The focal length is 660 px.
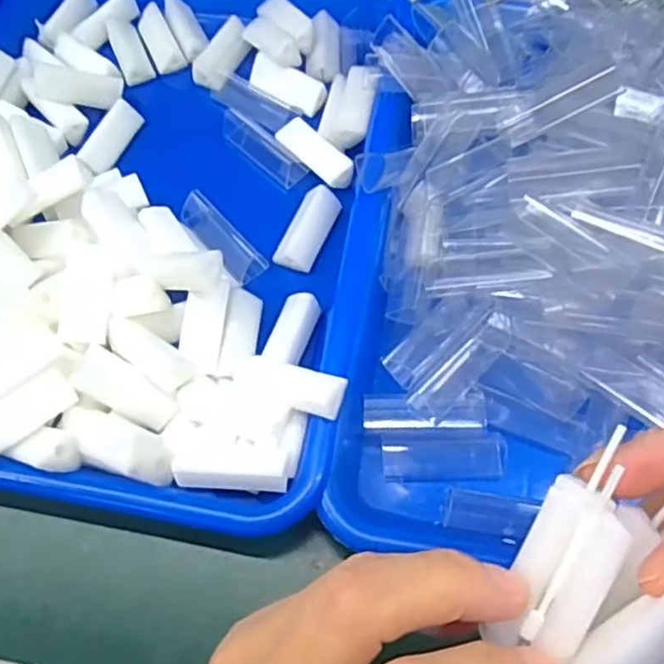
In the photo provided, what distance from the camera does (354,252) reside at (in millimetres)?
320

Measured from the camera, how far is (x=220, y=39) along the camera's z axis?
1.297 feet

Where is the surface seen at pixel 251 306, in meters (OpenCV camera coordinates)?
(-0.040, -0.012, 0.322)

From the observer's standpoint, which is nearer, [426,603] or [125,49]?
[426,603]

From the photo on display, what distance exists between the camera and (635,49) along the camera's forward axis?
1.101ft

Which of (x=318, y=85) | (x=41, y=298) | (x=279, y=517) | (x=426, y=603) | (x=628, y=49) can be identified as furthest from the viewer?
(x=318, y=85)

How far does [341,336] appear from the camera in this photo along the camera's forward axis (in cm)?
30.1

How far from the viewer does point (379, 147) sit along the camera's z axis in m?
0.342

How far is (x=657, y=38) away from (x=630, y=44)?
13mm

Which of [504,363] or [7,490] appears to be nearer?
[7,490]

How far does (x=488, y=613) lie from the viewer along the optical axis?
16.3 centimetres

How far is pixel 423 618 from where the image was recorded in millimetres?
153

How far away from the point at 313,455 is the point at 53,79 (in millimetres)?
263

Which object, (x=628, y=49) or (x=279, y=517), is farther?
(x=628, y=49)

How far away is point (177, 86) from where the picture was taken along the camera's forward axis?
402mm

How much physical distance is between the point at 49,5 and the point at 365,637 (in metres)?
0.424

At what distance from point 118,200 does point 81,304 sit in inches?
2.44

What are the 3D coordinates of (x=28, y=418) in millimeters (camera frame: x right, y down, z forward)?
(-128, 36, 277)

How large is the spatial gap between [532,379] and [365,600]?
187mm

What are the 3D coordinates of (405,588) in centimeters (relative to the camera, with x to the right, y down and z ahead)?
(1.7, 6.0, 15.2)

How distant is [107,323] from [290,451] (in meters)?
0.103

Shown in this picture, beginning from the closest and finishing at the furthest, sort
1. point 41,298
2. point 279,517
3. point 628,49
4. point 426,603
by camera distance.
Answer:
point 426,603 → point 279,517 → point 41,298 → point 628,49

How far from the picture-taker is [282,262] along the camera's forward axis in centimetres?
33.4
